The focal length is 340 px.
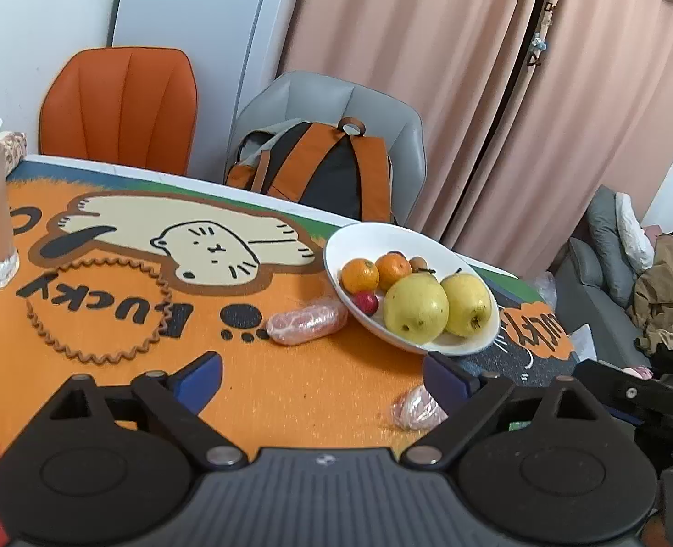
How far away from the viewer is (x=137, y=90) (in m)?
0.748

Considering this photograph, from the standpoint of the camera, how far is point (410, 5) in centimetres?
106.5

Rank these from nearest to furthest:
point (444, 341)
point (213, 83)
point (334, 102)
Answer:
point (444, 341)
point (334, 102)
point (213, 83)

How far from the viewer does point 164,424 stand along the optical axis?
6.6cm

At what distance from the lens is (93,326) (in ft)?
0.746

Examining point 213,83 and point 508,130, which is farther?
point 508,130

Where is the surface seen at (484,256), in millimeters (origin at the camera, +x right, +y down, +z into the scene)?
(833, -94, 1797)

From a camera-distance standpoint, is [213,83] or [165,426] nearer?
[165,426]

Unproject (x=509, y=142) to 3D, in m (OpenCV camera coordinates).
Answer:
(0.828, -0.618, 1.392)

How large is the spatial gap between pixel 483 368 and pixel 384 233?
20.1 cm

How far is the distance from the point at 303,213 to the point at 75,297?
12.50 inches

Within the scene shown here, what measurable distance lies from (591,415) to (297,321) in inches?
9.23

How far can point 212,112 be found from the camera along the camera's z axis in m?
0.914

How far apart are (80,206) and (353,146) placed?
56.7 centimetres

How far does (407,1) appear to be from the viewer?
1.055m

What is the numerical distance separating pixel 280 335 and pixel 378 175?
524mm

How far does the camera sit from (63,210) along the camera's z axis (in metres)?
0.317

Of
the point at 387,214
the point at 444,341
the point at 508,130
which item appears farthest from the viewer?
the point at 508,130

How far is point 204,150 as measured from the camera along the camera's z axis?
0.975 meters

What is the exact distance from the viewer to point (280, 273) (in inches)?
13.95

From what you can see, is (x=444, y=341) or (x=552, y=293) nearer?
(x=444, y=341)

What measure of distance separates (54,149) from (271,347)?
2.997ft

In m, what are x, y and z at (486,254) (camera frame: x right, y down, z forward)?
(0.845, -0.104, 1.793)
